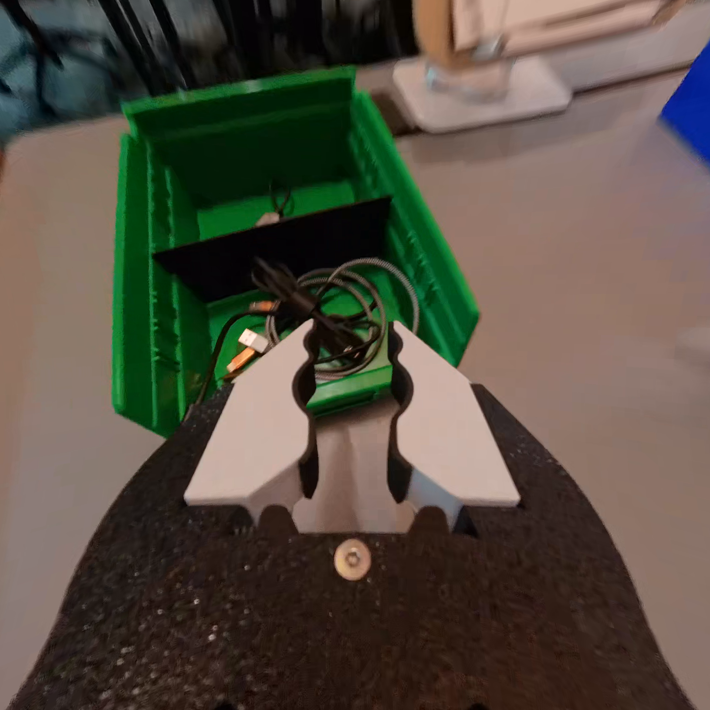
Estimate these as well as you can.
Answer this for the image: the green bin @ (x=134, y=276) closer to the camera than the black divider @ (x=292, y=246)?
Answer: Yep.
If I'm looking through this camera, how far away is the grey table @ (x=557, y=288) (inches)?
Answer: In camera coordinates, the grey table @ (x=557, y=288) has a depth of 12.0in.
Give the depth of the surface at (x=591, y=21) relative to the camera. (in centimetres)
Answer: The surface at (x=591, y=21) sits 30.2cm from the camera.
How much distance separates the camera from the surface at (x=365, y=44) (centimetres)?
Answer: From the viewpoint of this photo, the surface at (x=365, y=44) is 167.7cm away.
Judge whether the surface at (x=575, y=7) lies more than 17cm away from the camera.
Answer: Yep.
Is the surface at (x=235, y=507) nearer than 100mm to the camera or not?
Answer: Yep.
